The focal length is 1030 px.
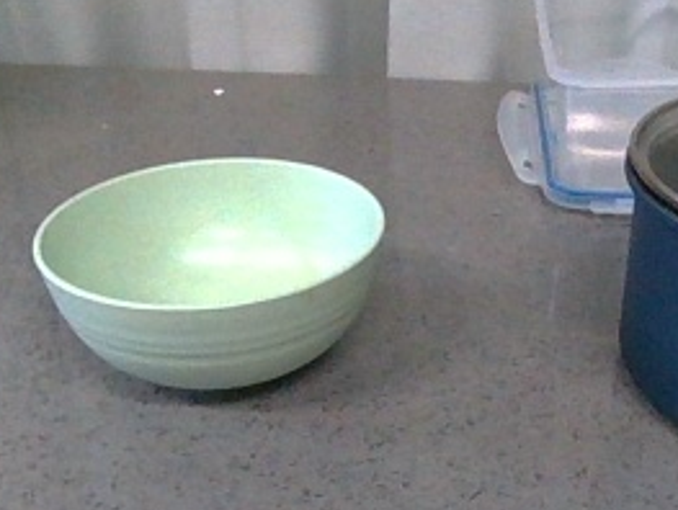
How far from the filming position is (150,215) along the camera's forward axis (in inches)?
17.60

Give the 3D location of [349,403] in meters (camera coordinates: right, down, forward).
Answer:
(0.004, 0.056, 0.383)

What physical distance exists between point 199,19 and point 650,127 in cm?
45.7

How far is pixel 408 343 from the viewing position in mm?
420

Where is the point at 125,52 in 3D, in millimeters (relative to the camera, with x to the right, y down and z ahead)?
(-159, -150, 797)

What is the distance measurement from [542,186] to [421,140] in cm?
10.5

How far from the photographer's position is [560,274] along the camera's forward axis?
0.471 meters

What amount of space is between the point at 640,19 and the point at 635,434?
422mm

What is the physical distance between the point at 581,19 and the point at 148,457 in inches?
18.73

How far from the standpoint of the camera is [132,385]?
399 millimetres

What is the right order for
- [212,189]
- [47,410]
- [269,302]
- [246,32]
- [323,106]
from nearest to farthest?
[269,302] < [47,410] < [212,189] < [323,106] < [246,32]

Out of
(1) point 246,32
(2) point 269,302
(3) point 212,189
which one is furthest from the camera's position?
(1) point 246,32

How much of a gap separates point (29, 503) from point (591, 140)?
0.332 meters

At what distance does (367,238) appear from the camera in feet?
1.340

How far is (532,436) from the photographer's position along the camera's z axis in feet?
1.178

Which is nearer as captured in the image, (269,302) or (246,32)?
(269,302)

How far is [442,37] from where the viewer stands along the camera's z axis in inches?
28.96

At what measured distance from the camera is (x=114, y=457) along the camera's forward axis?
359 millimetres

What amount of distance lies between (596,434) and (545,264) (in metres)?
0.135

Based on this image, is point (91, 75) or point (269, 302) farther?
point (91, 75)

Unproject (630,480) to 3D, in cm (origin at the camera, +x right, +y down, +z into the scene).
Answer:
(9.8, 7.6, 33.6)

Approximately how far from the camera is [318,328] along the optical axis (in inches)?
14.74
